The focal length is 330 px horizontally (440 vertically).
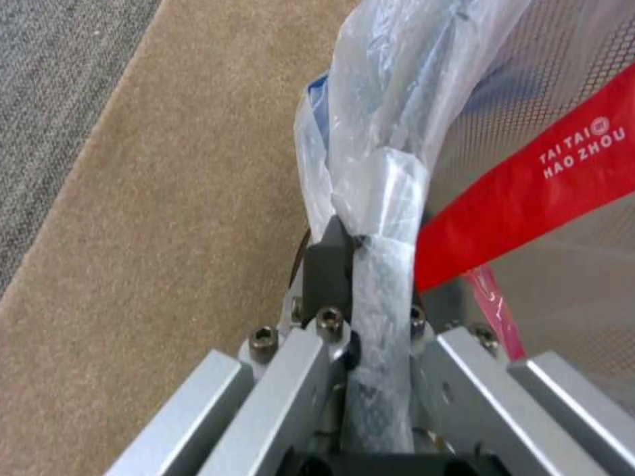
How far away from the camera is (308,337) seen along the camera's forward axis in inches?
3.45

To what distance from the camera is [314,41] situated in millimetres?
483

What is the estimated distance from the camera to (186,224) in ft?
1.264

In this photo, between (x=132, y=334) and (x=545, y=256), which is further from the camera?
(x=132, y=334)

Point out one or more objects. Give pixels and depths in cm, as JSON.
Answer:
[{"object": "red wrapper", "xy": [535, 184], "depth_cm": 17.6}]

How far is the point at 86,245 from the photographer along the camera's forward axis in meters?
0.353

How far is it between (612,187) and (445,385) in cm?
13.5

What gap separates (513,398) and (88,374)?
393mm

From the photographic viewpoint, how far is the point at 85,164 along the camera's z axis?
365 mm

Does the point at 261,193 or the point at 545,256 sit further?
the point at 261,193

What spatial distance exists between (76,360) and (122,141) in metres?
0.186

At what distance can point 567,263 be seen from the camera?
21.5 centimetres

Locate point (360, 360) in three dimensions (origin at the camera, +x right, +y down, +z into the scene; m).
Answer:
(0.013, 0.028, 0.099)

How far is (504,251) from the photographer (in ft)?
0.627

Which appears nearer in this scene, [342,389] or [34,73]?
[342,389]

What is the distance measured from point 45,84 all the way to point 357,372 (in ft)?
1.508

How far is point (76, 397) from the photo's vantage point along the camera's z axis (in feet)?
1.080

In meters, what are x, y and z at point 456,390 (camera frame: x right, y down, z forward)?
(0.034, 0.028, 0.080)
